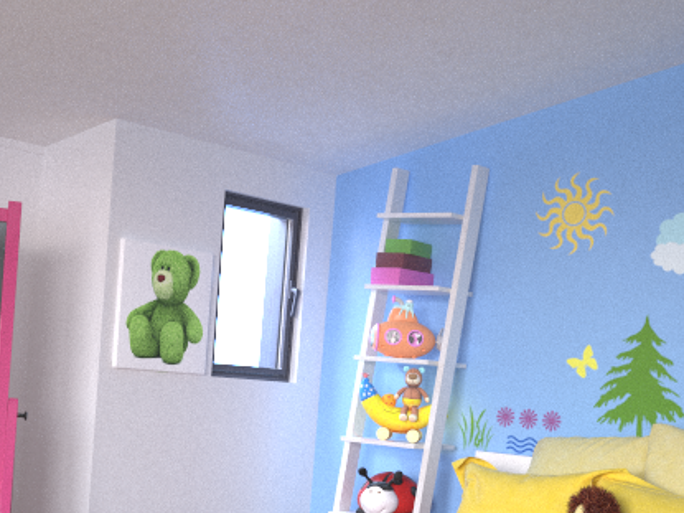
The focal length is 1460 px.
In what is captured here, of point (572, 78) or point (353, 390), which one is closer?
point (572, 78)

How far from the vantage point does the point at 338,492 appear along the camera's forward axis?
17.8ft

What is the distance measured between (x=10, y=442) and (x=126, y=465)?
76 cm

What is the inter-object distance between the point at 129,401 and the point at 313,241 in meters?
1.16

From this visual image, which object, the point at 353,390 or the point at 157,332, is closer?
the point at 157,332

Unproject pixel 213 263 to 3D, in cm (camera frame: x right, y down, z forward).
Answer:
(-47, 3, 541)

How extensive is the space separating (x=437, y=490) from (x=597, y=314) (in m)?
0.92

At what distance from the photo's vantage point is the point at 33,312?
17.0ft

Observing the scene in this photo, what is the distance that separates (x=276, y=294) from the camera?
578cm

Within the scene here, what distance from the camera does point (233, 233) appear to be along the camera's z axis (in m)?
5.58

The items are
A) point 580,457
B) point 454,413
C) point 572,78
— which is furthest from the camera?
point 454,413

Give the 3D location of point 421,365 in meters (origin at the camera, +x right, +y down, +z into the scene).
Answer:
(0.30, 0.41, 5.56)

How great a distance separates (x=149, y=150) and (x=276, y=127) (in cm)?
47

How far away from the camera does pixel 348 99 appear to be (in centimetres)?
510

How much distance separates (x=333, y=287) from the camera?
5.92 metres

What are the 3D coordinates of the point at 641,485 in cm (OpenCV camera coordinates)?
(92, 70, 443)

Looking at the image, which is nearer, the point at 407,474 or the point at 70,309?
the point at 70,309

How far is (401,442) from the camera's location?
17.2 ft

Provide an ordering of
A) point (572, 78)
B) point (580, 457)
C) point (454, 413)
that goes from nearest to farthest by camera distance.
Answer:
point (580, 457) → point (572, 78) → point (454, 413)

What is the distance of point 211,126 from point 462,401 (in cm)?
137

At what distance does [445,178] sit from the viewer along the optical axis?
18.5ft

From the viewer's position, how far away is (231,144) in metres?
5.44

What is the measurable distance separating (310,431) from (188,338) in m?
0.83
